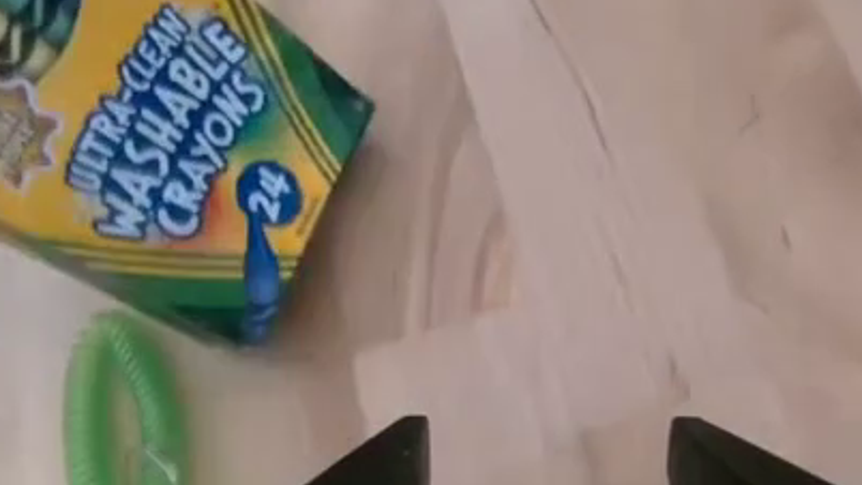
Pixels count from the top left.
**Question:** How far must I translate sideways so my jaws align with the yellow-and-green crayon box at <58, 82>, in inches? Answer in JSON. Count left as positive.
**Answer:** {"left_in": 3.6}

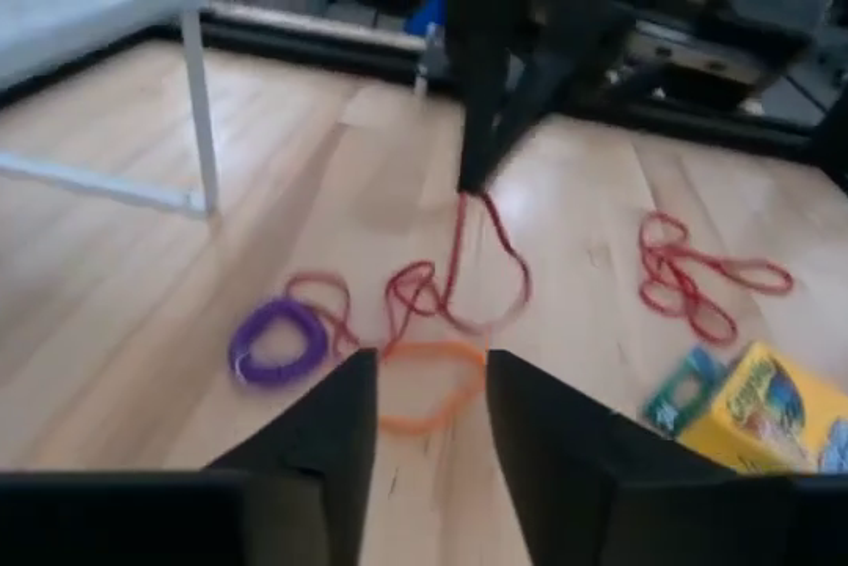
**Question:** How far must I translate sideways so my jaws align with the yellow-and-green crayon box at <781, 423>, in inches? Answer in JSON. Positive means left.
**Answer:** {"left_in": -6.4}

